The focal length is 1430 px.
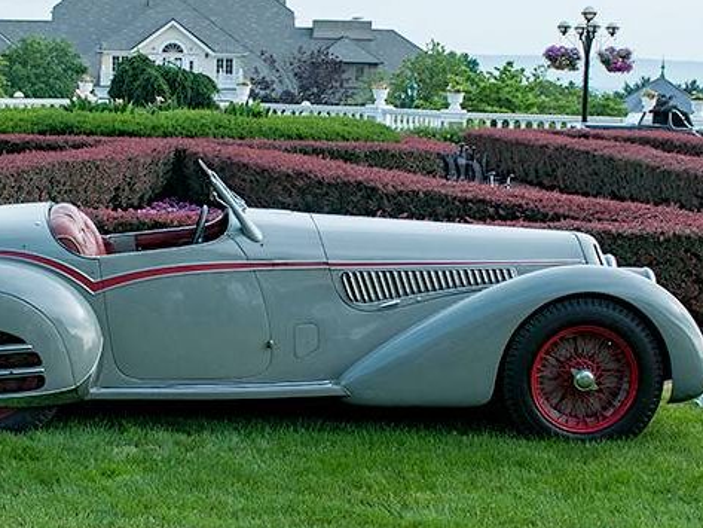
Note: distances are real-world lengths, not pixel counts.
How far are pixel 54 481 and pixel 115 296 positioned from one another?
96 cm

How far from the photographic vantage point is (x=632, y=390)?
19.1ft

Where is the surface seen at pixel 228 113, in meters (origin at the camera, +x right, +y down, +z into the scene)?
(-1.91, -2.33, 22.05)

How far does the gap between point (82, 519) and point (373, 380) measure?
1.56 meters

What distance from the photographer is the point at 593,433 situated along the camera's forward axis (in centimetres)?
584

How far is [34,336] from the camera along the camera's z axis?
549 cm

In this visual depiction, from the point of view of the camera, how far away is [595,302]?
579 centimetres

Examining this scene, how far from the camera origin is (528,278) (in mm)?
5862

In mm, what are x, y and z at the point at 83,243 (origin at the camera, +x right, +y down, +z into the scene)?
(-1116, -87, 5905)

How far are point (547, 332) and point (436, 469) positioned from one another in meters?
0.81

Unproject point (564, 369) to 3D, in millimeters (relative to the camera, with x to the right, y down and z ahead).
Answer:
(851, 424, 5837)

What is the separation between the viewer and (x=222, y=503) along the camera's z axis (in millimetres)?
4804

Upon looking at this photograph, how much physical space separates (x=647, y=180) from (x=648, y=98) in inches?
559

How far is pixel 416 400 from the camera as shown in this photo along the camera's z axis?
228 inches

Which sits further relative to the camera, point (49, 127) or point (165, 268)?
point (49, 127)

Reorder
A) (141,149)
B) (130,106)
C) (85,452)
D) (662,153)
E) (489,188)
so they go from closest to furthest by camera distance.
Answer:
(85,452) → (489,188) → (141,149) → (662,153) → (130,106)

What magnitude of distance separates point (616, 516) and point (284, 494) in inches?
43.6

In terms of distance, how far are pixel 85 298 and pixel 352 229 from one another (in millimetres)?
1180

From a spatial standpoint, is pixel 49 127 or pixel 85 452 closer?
pixel 85 452

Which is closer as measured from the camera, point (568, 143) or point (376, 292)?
point (376, 292)

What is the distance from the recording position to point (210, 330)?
5.73 m

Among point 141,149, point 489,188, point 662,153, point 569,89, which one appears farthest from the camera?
point 569,89

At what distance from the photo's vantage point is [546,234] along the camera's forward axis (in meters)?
6.37
